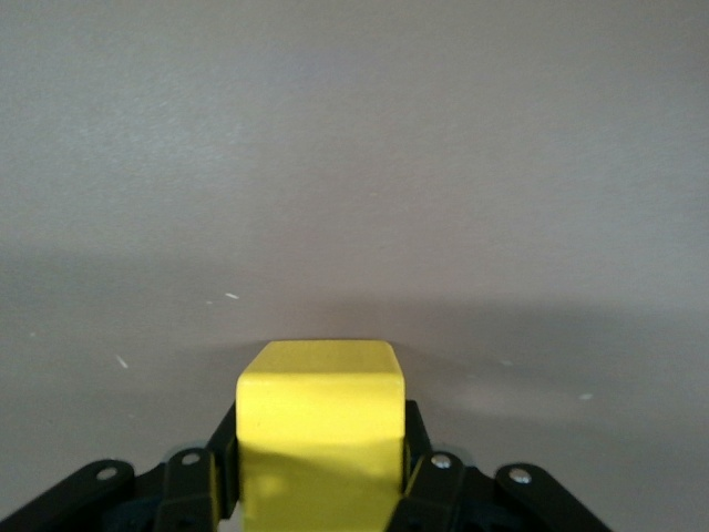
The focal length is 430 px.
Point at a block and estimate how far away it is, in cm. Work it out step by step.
Pixel: (318, 401)
Opposite edges: (237, 436), (403, 436)
Size in the image = 403 - 237 = 166 px
Real size ~ 4.8 cm
Depth = focal length * real size / size in the image = 430 * 4.8 / 166 = 12.4 cm
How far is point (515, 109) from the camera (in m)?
0.17
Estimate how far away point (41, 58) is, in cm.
16.6
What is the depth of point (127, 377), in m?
0.18
